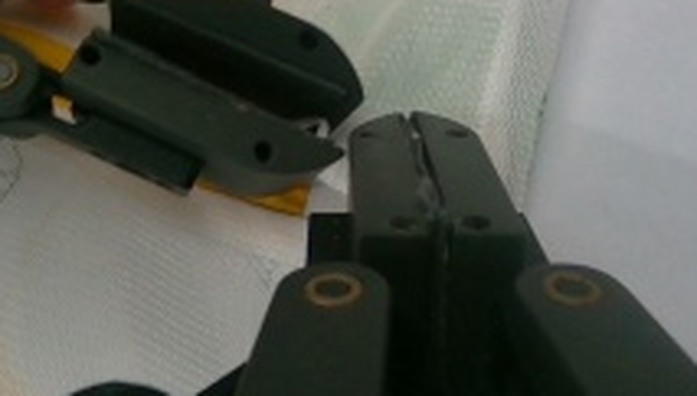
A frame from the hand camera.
Compute the depth of the surface at column 312, row 155 in camera coordinates. [millimeters] No need to be exact. Answer in JSON.
Answer:
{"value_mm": 93}
Which is the far one, the surface at column 535, row 47 or the surface at column 463, row 299? Answer in JSON.
Answer:
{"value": "surface at column 535, row 47"}
What's the depth to the surface at column 397, row 214? [millimeters] No need to be exact. Answer in JSON.
Answer:
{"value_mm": 84}
Is the gap between the camera and the surface at column 263, row 21 smaller than 200 millimetres? Answer in JSON.
Answer:
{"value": true}
how far away is the surface at column 535, row 47 from the surface at column 564, row 220
[millimeters] No need to be exact. Answer in JSON.
Answer:
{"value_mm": 28}
